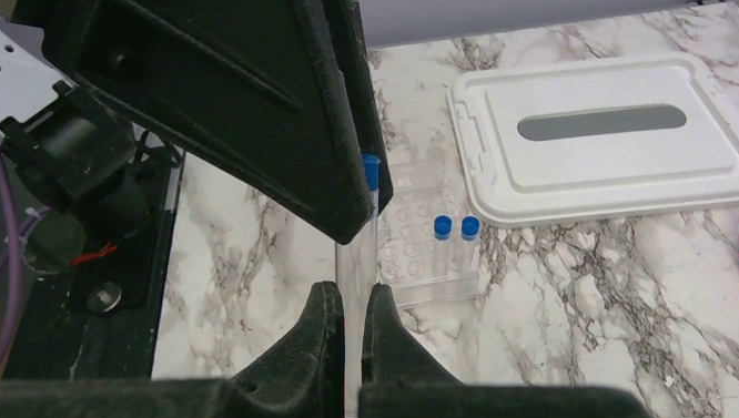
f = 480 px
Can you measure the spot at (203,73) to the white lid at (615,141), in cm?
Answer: 45.3
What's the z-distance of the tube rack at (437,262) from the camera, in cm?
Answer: 42.5
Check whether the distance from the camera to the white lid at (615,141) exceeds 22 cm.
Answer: Yes
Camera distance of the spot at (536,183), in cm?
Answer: 45.0
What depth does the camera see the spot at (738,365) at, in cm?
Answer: 34.7
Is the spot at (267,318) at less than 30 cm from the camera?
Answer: No
